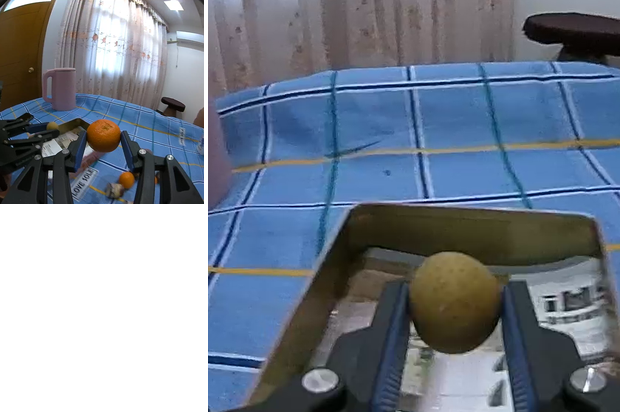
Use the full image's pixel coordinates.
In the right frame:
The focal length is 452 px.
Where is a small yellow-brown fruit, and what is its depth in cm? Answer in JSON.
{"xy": [455, 302], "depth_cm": 10.8}
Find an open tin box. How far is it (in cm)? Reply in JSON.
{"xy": [468, 220], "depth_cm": 26.7}
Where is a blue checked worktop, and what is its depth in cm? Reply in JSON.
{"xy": [468, 135], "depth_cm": 43.4}
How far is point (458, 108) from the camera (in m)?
0.442
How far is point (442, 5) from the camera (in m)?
1.893
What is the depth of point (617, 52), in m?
2.001
